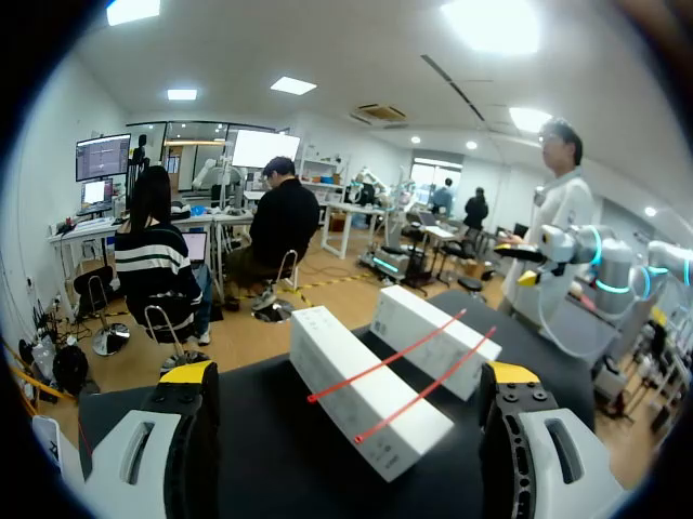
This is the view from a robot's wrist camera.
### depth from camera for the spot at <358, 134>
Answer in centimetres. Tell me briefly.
Close to 470 centimetres.

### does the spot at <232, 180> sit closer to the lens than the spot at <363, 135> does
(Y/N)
Y

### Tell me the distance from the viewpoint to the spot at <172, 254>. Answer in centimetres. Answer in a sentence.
I'd say 66 centimetres.

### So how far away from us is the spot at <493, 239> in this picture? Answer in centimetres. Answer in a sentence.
It's about 379 centimetres away.

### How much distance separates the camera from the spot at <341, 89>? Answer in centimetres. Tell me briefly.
270 centimetres from the camera.

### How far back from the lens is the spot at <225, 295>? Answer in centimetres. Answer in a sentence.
I'd estimate 185 centimetres.

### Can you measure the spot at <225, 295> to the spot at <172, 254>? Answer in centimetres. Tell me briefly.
132 centimetres

